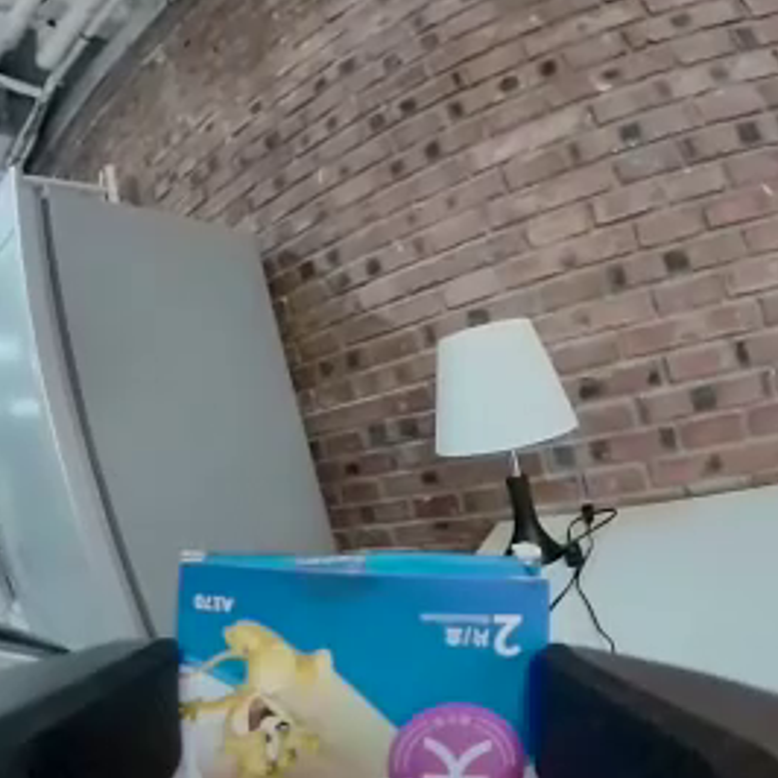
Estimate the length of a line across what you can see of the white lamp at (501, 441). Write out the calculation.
Actual span: about 16.0 cm
Edges: (437, 441), (551, 441)
Span in pixels = 551 - 437 = 114 px
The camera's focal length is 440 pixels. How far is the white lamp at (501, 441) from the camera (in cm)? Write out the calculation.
Depth = focal length * actual span / span in pixels = 440 * 16.0 / 114 = 61.8 cm
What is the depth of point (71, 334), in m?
0.576
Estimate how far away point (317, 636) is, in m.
0.083
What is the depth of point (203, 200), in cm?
114.0
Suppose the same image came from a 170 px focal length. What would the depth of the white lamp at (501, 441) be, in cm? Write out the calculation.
Depth = focal length * actual span / span in pixels = 170 * 16.0 / 114 = 23.9 cm
